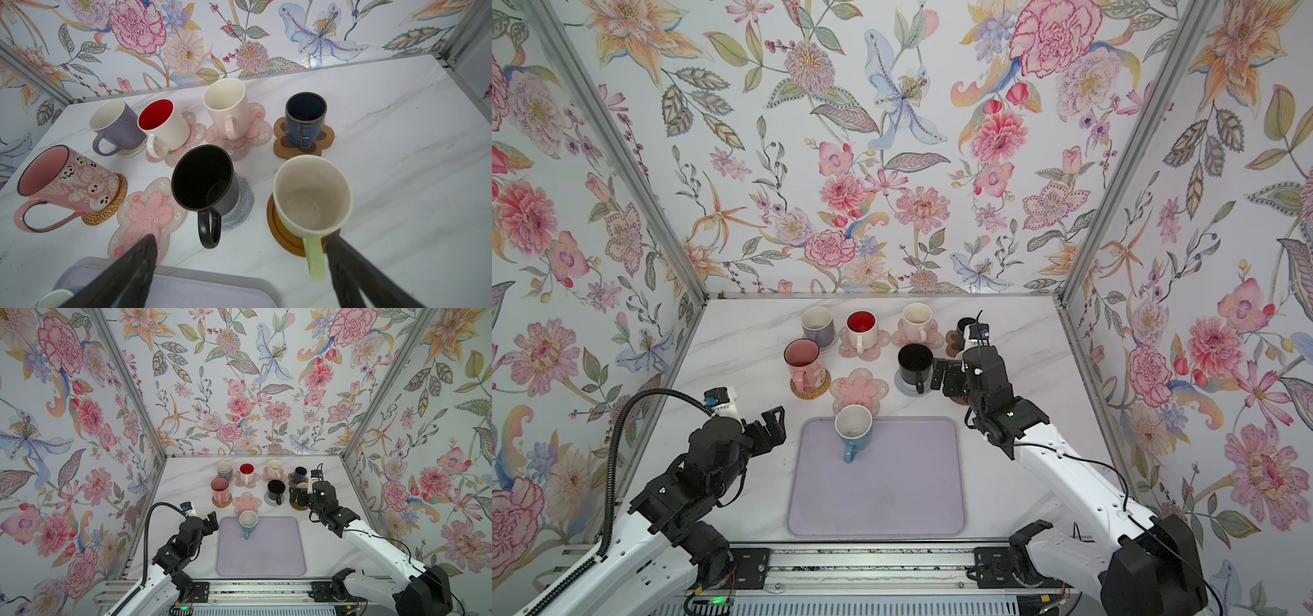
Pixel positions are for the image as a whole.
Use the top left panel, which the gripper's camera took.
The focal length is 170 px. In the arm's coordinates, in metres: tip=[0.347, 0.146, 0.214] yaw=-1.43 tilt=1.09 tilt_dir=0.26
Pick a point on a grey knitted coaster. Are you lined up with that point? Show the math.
Grey knitted coaster: pixel (246, 196)
Where the gripper would land, going straight down: (267, 263)
Gap right in the image: about -0.029 m
Gap up in the image: about 0.095 m
Image right, in the arm's axes = (cos(yaw), sin(yaw)) = (cos(-1.43), sin(-1.43)) = (0.140, -0.990)
Image up, in the arm's axes = (-sin(yaw), cos(yaw)) = (0.990, 0.140)
Move = gap right * image right + gap up * image up = -0.029 * (0.140, -0.990) + 0.095 * (0.990, 0.140) = (0.090, 0.042) m
Target = tip + move = (0.347, 0.146) + (0.090, 0.042) = (0.437, 0.188) m
Length of the move = sqrt(0.090^2 + 0.042^2) = 0.099 m
Lined up (within 0.02 m)? 0.099 >= 0.02, so no
